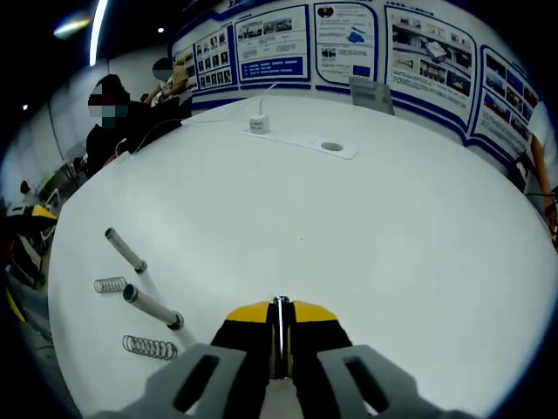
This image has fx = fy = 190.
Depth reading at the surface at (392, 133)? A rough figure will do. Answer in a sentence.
I'd say 42 centimeters.
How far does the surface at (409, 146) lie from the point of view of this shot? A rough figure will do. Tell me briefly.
Close to 35 centimeters.
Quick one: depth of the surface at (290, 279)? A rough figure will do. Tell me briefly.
Estimated at 14 centimeters.
